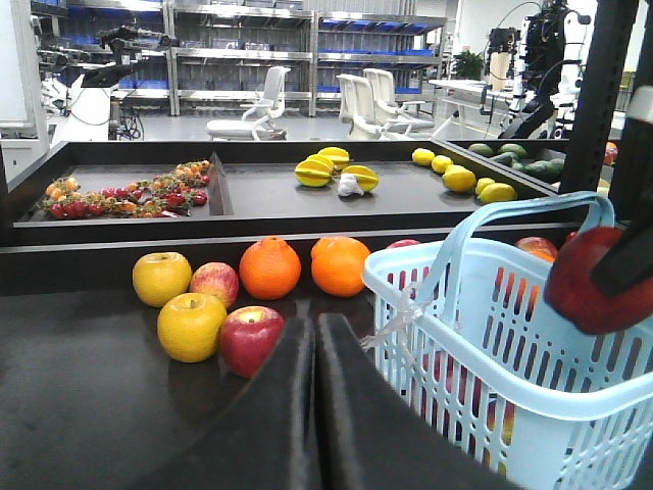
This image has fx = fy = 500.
The surface at x=170, y=343 or the surface at x=308, y=193, which one's closer?
[a] the surface at x=308, y=193
[b] the surface at x=170, y=343
=> b
Tell me if the surface at x=153, y=195 is nearer to the camera than 200 centimetres.
[a] No
[b] Yes
=> b
Which is more close to camera, the surface at x=393, y=168 or the surface at x=635, y=158?
[a] the surface at x=393, y=168
[b] the surface at x=635, y=158
=> b
Camera distance of the surface at x=198, y=376?
[a] 35 centimetres
[b] 99 centimetres
[c] 59 centimetres
=> c
What distance separates the surface at x=146, y=255 from the camera?
[a] 149 centimetres
[b] 300 centimetres
[c] 74 centimetres
=> c
